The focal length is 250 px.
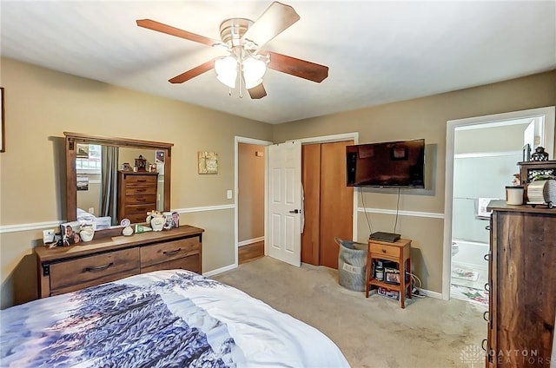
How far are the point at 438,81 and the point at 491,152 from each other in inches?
118

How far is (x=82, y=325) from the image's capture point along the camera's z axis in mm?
1142

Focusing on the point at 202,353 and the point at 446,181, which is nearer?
the point at 202,353

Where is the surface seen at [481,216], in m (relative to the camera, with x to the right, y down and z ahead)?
(3.61, 0.58, 4.47)

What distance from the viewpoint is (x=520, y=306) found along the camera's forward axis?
1.47 meters

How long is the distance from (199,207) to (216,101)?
4.80ft

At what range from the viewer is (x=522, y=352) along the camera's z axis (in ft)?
4.82

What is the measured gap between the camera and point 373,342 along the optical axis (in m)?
2.20

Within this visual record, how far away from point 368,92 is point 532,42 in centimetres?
136

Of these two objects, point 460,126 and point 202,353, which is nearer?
point 202,353

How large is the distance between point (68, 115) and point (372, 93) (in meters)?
3.23

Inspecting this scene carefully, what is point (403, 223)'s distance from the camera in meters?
3.28

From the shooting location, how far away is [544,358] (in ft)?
4.63

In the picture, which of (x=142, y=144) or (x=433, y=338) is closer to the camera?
(x=433, y=338)

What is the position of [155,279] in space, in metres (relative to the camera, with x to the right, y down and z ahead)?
(-0.80, 0.63, 1.65)

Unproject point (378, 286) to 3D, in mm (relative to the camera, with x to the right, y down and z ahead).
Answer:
(1236, 1268, 3111)

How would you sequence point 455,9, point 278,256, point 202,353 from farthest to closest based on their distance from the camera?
point 278,256 → point 455,9 → point 202,353

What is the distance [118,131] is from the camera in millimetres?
2820

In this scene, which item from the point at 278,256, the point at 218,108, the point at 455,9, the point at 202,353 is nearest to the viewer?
the point at 202,353

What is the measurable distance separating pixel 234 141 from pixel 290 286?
2297mm

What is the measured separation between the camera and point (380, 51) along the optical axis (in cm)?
198

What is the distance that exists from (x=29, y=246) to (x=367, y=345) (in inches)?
122

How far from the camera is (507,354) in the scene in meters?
1.51
